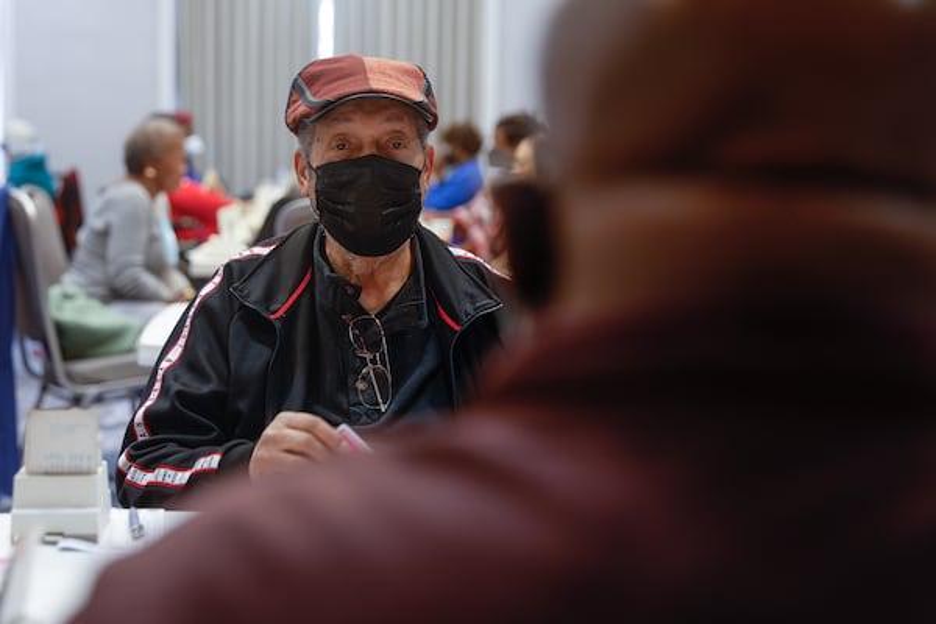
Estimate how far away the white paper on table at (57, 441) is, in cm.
172.9
